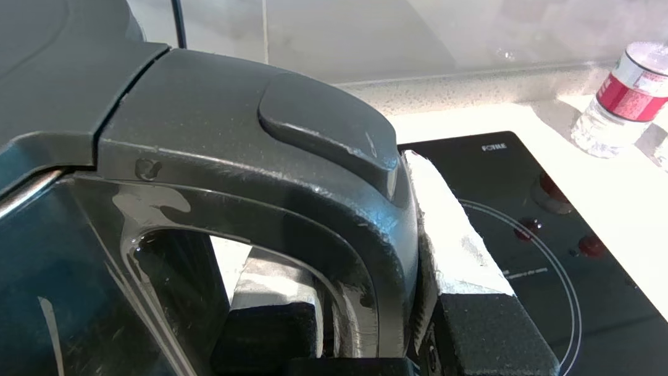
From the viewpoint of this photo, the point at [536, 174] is 0.463 metres away.
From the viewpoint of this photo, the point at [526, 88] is 0.574 metres away.
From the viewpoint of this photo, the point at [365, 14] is 0.441 metres away.
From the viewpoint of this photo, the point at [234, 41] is 0.423 metres away.
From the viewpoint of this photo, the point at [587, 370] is 0.323 metres away.
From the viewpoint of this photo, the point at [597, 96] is 0.480 metres away.
